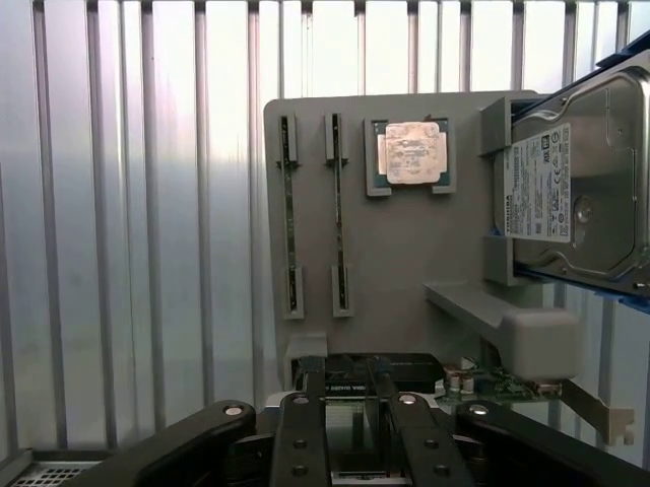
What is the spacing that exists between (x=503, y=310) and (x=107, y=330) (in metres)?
0.286

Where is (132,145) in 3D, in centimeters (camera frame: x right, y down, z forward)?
(-14.5, -7.8, 30.2)

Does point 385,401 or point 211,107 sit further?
point 211,107

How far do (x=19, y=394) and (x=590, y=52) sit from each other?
518mm

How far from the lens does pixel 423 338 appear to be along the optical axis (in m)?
0.306

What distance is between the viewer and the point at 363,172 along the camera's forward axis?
296 millimetres

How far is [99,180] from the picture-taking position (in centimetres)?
30.3

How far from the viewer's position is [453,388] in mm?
241

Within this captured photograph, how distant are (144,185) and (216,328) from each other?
4.84 inches

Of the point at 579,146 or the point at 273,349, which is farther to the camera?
the point at 273,349

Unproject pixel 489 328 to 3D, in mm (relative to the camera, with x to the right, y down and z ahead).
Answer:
(81, 39, 194)

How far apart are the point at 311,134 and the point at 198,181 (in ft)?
0.304

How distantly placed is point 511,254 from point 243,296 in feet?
0.642

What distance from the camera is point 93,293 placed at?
12.12 inches

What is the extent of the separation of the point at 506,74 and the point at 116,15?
11.70 inches

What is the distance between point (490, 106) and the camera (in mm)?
279

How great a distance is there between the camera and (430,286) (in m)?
0.300

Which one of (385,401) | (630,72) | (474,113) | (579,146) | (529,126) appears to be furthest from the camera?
(474,113)

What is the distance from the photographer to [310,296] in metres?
0.301

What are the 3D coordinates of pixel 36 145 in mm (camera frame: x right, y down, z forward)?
(-219, -78, 301)

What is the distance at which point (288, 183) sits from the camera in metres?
0.290

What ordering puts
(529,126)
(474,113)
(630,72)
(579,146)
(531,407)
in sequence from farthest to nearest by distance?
(531,407), (474,113), (529,126), (579,146), (630,72)

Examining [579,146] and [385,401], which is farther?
[579,146]
